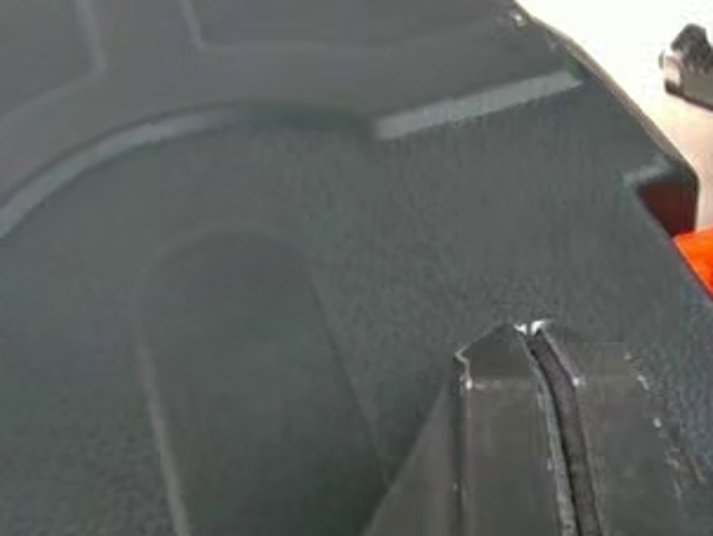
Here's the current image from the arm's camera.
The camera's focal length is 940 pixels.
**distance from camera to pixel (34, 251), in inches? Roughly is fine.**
Roughly 5 in

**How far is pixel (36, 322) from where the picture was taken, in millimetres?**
Roughly 116 mm

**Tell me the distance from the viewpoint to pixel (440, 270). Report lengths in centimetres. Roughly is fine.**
Roughly 11 cm

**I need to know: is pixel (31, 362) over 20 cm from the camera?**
No

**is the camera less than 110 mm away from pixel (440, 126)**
No

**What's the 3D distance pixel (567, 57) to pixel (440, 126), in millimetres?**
Roughly 24 mm

